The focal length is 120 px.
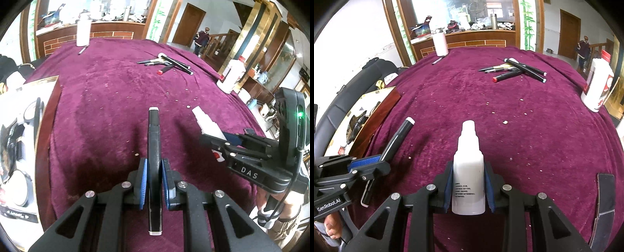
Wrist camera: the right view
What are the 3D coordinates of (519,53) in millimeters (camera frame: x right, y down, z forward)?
(275, -423, 471)

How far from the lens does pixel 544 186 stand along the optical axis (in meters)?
0.13

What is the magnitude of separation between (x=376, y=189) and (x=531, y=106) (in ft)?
1.16

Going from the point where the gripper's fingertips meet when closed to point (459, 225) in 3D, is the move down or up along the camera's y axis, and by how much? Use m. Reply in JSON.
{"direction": "down", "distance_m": 0.080}

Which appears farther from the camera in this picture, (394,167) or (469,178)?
(394,167)

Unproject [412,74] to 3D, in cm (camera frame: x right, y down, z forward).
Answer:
(-24.7, -26.8, 44.2)

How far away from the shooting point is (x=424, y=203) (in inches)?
2.41

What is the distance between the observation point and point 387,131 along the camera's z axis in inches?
9.39

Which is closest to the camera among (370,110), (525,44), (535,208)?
(535,208)

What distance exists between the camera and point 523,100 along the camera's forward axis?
0.788ft

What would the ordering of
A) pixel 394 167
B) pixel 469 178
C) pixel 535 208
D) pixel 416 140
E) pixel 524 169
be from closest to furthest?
pixel 535 208 → pixel 469 178 → pixel 524 169 → pixel 394 167 → pixel 416 140

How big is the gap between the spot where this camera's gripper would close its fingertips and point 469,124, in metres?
0.05

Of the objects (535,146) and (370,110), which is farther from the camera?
(370,110)

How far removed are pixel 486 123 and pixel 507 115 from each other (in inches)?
1.84

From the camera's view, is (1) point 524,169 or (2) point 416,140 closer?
(1) point 524,169

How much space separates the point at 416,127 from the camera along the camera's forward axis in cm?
23.2

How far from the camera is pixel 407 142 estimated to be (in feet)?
0.70

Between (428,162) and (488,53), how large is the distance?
55.3 centimetres

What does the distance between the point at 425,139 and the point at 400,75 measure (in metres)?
0.44

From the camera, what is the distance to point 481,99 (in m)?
0.26

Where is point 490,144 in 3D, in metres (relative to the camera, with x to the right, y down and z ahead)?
(0.037, 0.016, 0.187)

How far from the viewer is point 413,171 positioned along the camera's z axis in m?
0.17

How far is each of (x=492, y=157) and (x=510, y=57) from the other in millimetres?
477

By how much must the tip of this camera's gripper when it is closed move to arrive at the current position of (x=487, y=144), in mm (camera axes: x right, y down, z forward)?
(32, -21, 59)

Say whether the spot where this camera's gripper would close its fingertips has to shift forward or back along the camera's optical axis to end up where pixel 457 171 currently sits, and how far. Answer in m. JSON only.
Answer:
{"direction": "back", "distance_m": 0.027}

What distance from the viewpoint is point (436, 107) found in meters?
0.26

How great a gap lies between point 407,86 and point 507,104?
34.7 cm
